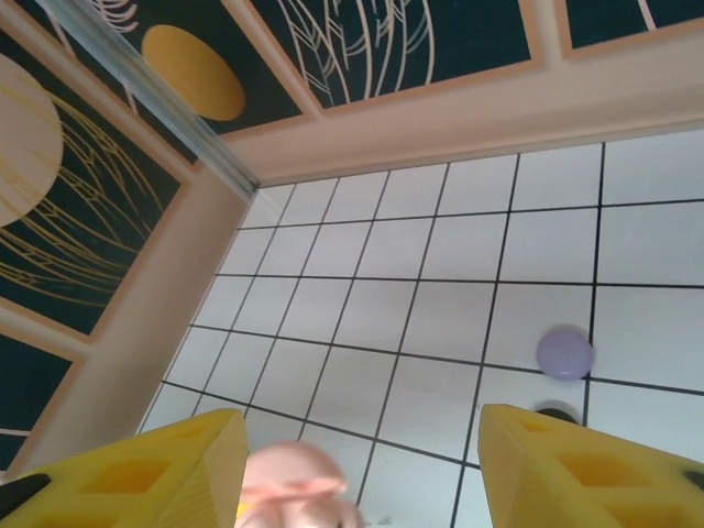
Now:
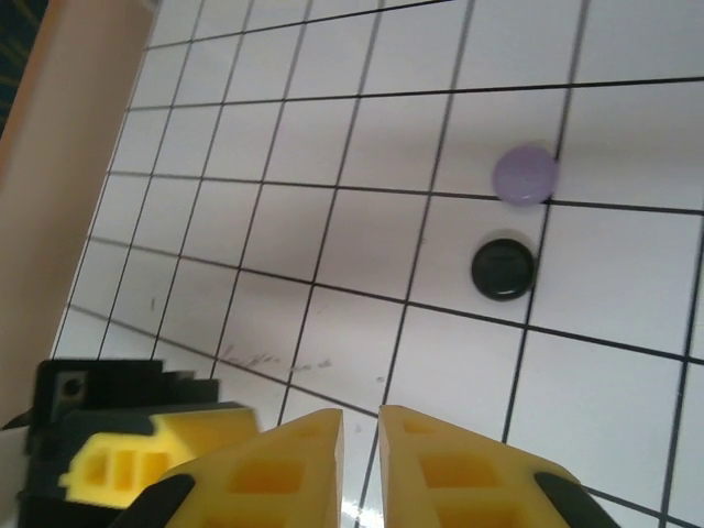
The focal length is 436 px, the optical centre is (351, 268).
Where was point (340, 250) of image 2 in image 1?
[401, 410]
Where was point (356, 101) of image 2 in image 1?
[416, 284]
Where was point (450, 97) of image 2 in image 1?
[495, 286]
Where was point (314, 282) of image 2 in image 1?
[376, 438]
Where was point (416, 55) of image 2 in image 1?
[465, 252]
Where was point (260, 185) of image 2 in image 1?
[329, 347]
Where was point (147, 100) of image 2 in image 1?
[234, 269]
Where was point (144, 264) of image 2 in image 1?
[214, 410]
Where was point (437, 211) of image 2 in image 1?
[488, 380]
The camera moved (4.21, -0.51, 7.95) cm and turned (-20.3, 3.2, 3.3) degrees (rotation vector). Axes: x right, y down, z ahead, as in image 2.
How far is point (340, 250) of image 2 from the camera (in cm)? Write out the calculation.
In image 1: (401, 410)
Lens distortion: small
With the camera's turn undone = (401, 410) rotated by (20.3, -3.2, -3.3) degrees = (378, 248)
Parallax in x = 378 - 340 = 38 px
Pixels from centre = 378 - 351 = 27 px
Depth = (focal length · move right - pixels from centre · move ahead) / parallax = (436 · 4.21 - 27 · 7.95) / 38 = (1835.56 - 214.65) / 38 = 1620.91 / 38 = 42.7 cm
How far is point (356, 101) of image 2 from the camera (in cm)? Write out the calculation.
In image 1: (416, 284)
Lens distortion: small
With the camera's turn undone = (416, 284) rotated by (20.3, -3.2, -3.3) degrees = (390, 122)
Parallax in x = 390 - 356 = 34 px
Pixels from centre = 390 - 351 = 39 px
Depth = (focal length · move right - pixels from centre · move ahead) / parallax = (436 · 4.21 - 39 · 7.95) / 34 = (1835.56 - 310.05) / 34 = 1525.51 / 34 = 44.9 cm
